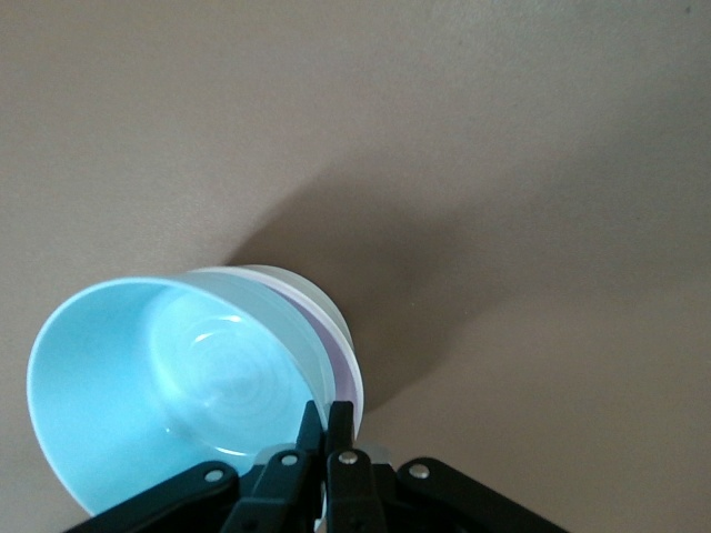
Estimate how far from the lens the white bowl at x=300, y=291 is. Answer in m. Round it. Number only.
0.20
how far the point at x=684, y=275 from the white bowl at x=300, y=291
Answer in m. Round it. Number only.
0.18
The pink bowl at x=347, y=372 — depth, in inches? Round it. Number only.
8
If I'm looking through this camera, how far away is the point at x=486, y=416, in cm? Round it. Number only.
23
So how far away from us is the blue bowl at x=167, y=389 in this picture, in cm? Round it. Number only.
20
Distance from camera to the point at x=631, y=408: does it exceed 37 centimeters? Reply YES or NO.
NO.
